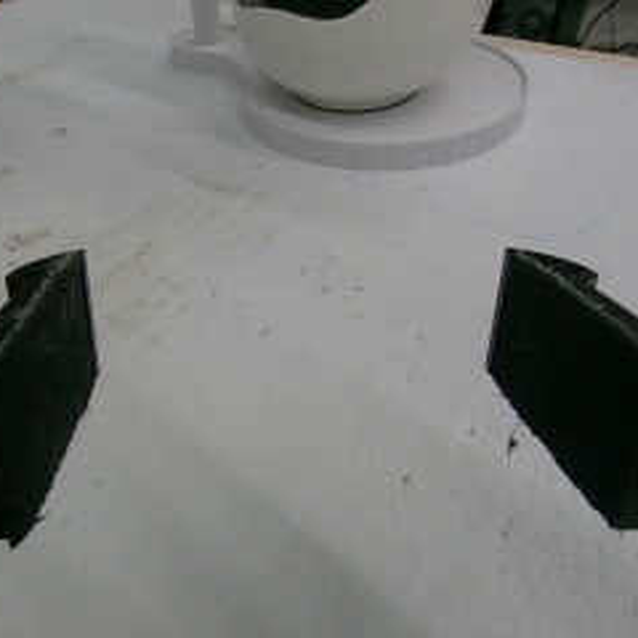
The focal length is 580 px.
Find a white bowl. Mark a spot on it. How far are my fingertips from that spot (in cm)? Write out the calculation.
Where the fingertips would meet: at (292, 352), depth ≈ 11.2 cm
White bowl: at (354, 62), depth ≈ 27.8 cm
Ahead = object depth - fingertip depth = 27.8 - 11.2 = 16.6 cm
Right of the fingertips ≈ 4.4 cm
Down from the fingertips ≈ -13.0 cm
Straight-line distance = √(ahead² + right² + down²) = √(16.6² + 4.4² + (-13.0)²) = 21.5 cm
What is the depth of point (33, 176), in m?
0.325
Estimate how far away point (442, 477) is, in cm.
16.9
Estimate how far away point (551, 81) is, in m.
0.354
